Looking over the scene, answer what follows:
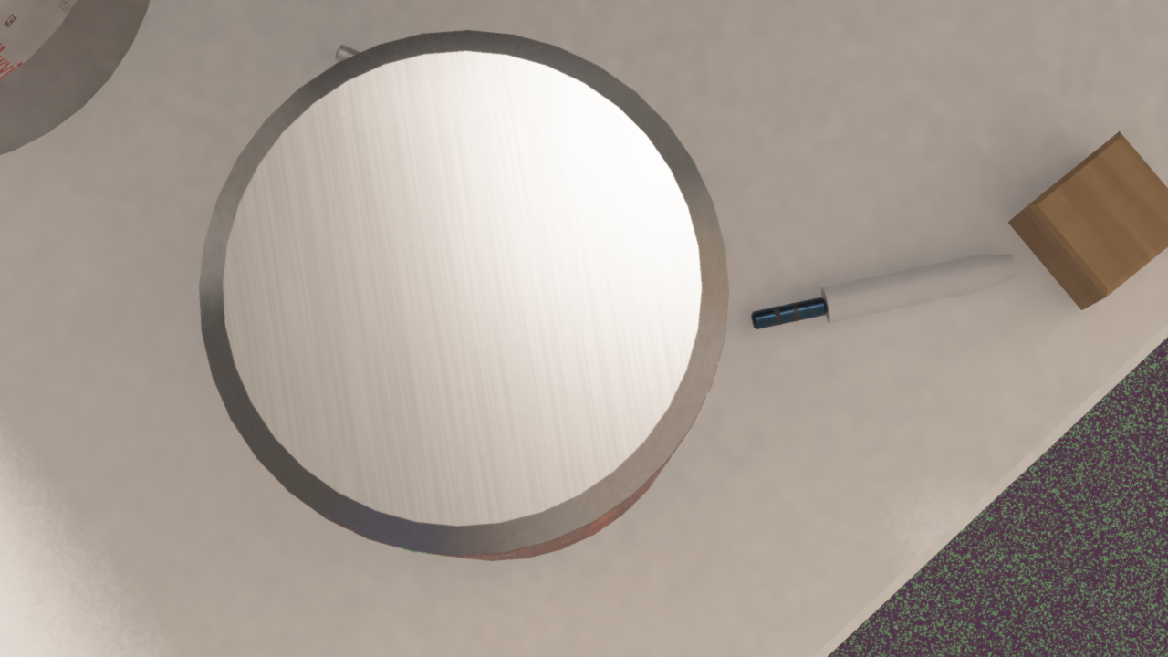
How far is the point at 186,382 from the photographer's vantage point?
41.1 cm

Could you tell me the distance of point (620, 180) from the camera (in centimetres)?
30.4

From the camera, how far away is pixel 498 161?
304 mm

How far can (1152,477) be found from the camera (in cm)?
127.4

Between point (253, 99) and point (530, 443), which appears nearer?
point (530, 443)

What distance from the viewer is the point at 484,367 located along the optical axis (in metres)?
0.301

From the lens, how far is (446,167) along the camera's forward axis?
0.304 metres

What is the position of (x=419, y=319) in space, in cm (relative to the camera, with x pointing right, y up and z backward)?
(-2.3, 0.1, -30.2)

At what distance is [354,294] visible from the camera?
30.2cm

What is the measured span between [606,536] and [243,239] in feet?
0.418

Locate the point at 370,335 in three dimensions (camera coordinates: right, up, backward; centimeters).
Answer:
(-2.9, -0.1, -30.1)

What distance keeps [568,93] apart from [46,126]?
146mm

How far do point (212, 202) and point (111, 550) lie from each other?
0.068 m

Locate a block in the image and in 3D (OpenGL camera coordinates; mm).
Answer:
[1098,222], at (92, 19, -392)

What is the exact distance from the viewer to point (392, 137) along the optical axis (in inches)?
11.98

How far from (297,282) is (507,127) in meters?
0.036

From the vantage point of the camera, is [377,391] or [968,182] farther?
[968,182]
